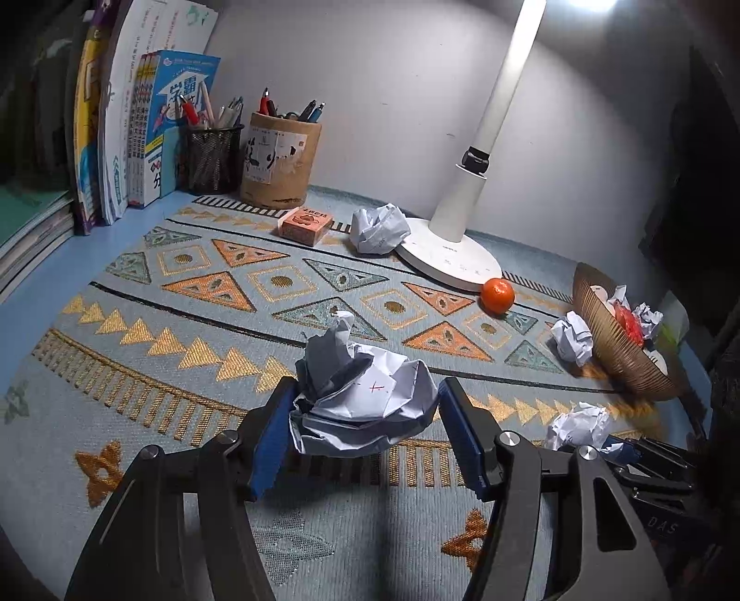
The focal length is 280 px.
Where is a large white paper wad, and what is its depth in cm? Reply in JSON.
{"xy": [363, 399], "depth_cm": 10.0}
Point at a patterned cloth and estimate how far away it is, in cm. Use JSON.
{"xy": [183, 336], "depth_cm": 16.0}
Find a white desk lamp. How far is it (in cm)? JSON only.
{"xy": [438, 247], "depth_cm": 33.8}
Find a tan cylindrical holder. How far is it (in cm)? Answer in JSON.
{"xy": [281, 147], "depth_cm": 28.6}
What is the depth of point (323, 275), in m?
0.26
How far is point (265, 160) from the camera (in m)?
0.29
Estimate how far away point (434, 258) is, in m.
0.31
